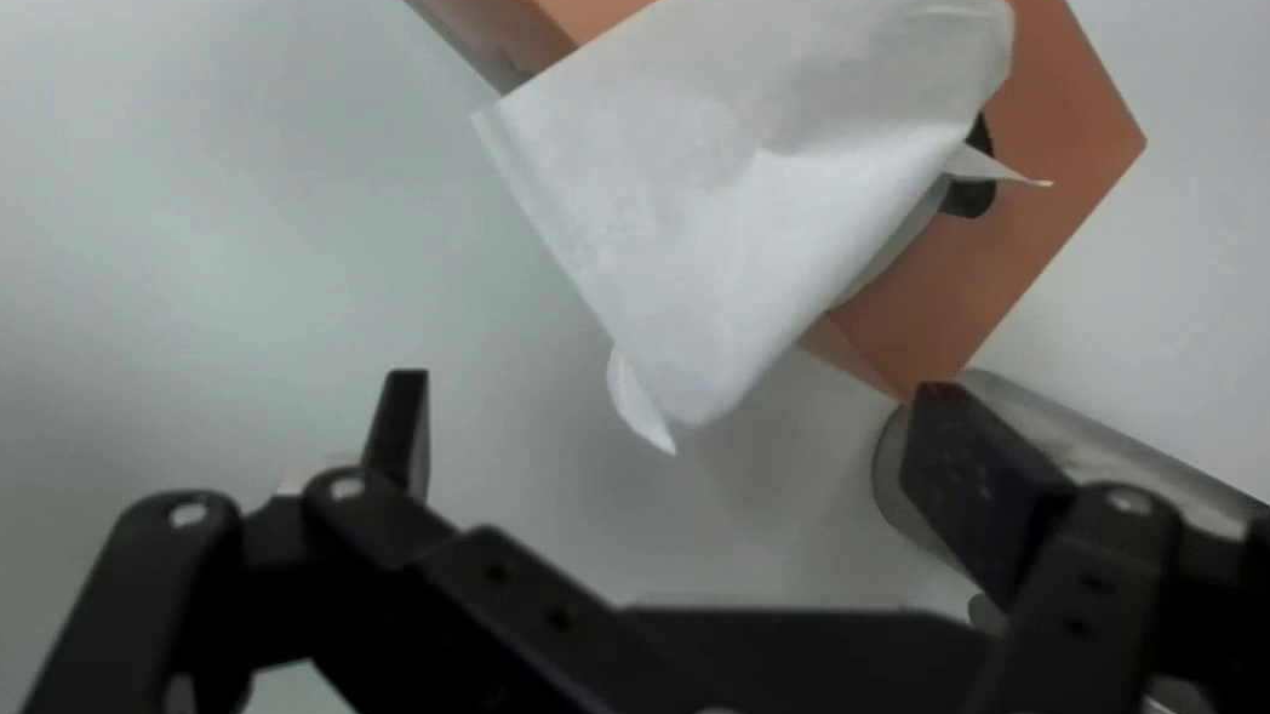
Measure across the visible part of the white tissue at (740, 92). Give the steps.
True span: about 6.3 cm
Opposite edges: (658, 2), (880, 246)
Span in pixels = sqrt((880 - 658)^2 + (246 - 2)^2) = 330 px
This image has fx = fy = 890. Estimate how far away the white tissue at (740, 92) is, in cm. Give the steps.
Depth = focal length * true span / span in pixels = 890 * 6.3 / 330 = 17.0 cm
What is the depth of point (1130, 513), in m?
0.113
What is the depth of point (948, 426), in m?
0.146
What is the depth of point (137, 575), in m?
0.096
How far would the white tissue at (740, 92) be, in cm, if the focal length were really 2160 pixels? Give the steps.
Depth = focal length * true span / span in pixels = 2160 * 6.3 / 330 = 41.2 cm
